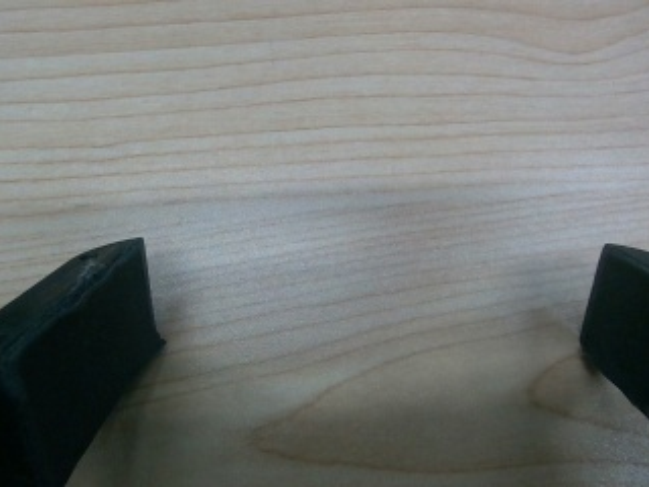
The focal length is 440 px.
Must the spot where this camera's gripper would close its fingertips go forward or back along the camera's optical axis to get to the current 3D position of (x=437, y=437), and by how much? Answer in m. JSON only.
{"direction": "back", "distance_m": 0.025}

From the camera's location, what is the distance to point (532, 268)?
103mm

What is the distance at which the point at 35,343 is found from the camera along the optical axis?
5.6cm

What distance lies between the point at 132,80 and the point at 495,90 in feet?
0.35

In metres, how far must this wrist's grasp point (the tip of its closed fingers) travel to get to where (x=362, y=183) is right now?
0.02

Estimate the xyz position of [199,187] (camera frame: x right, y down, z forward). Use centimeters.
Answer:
(-3.2, -1.4, 11.3)

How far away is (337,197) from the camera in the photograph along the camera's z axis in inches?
4.40

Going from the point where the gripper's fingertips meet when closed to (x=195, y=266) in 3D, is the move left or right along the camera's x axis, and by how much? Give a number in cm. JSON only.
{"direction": "left", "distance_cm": 4.1}

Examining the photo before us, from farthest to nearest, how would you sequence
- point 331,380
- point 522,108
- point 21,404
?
point 522,108 > point 331,380 > point 21,404

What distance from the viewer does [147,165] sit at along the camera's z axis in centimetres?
11.6

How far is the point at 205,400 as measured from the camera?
9.2 cm

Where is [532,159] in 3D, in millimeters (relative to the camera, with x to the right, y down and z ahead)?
(55, -22, 116)

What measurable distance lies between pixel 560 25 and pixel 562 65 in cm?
1.8

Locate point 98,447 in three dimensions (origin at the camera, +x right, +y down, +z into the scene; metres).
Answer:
(-0.045, 0.041, 0.088)

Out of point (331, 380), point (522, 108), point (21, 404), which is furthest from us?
point (522, 108)

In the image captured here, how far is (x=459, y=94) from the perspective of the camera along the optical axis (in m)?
0.13

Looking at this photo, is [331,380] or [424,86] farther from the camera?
[424,86]

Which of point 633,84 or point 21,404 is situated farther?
point 633,84

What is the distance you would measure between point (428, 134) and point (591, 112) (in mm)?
47

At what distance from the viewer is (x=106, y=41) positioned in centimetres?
13.6

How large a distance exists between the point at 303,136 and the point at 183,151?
0.106 ft

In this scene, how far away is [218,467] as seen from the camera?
8.6cm

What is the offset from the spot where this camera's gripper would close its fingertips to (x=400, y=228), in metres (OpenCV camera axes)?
(0.008, -0.011, -0.005)

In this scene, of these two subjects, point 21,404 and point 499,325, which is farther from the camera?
point 499,325

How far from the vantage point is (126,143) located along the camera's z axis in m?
0.12

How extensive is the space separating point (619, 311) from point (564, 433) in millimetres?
29

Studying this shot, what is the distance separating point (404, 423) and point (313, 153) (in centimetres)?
7.0
